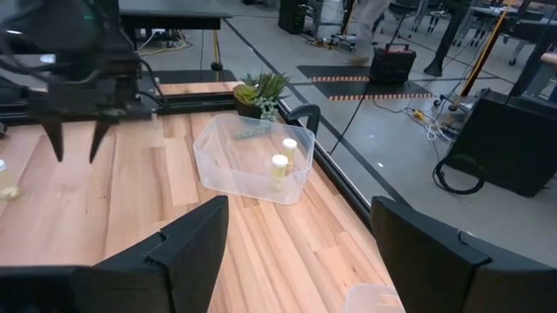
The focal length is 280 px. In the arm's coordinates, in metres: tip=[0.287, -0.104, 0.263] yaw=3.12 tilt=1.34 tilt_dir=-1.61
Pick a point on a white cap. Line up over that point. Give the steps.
White cap: pixel (279, 159)
Spot straight below the gripper: below the image
Offset right in the image: about 0.015 m
Offset up in the image: about 0.319 m
Image right, in the arm's axes = (cos(yaw), sin(yaw)) = (cos(3.12), sin(3.12)) = (-1.000, 0.022)
Image up, in the arm's axes = (-sin(yaw), cos(yaw)) = (-0.022, -1.000)
Move = offset right * image right + offset up * image up = 0.015 * (-1.000, 0.022) + 0.319 * (-0.022, -1.000) = (-0.022, -0.319) m
New position = tip + move = (0.287, -0.104) + (-0.022, -0.319) = (0.265, -0.423) m
Distance to move = sqrt((-0.022)^2 + (-0.319)^2) = 0.320 m
Lined up to begin with (within 0.02 m)? 0.320 >= 0.02, so no
